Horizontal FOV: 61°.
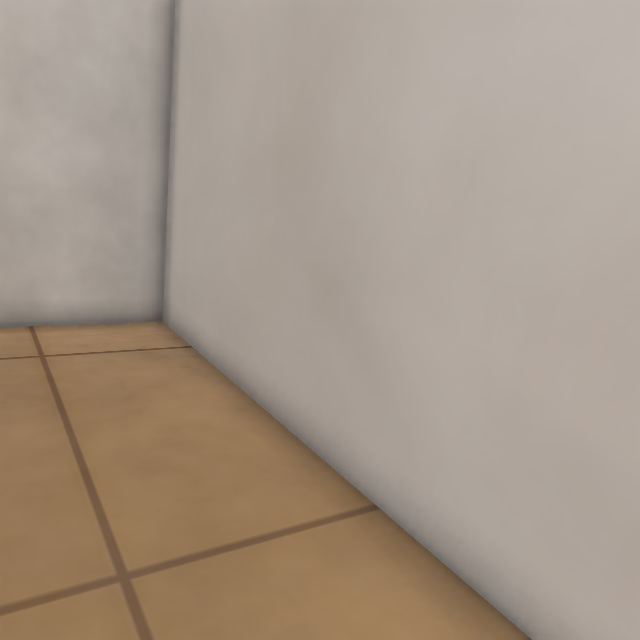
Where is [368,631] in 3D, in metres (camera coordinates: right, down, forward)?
(0.028, 0.181, 0.317)

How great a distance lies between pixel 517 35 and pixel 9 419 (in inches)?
20.93

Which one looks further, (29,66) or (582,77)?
(29,66)

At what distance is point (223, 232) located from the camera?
0.70m

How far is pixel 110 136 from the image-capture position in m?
0.82

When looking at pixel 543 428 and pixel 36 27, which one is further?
pixel 36 27

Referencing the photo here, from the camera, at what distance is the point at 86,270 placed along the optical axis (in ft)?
2.79

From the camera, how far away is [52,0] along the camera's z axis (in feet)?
2.43

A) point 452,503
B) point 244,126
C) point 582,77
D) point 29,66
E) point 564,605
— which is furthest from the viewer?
point 29,66

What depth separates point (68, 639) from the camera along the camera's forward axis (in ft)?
0.95

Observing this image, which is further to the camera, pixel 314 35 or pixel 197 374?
pixel 197 374

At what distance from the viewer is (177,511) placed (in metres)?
0.41

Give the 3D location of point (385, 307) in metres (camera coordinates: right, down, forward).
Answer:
(0.051, -0.010, 0.428)

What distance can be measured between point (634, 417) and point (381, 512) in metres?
0.23

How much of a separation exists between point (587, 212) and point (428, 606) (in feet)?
0.83

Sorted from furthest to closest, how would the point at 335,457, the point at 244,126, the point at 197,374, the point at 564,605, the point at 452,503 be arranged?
the point at 197,374, the point at 244,126, the point at 335,457, the point at 452,503, the point at 564,605

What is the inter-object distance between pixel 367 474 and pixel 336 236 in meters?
0.20

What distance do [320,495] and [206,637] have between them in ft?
0.55

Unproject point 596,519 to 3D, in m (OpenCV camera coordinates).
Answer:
(0.145, 0.105, 0.287)

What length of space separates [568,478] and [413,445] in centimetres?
12.6

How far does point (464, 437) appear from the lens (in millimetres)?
363

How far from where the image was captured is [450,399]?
1.223ft

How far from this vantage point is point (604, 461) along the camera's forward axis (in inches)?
11.12
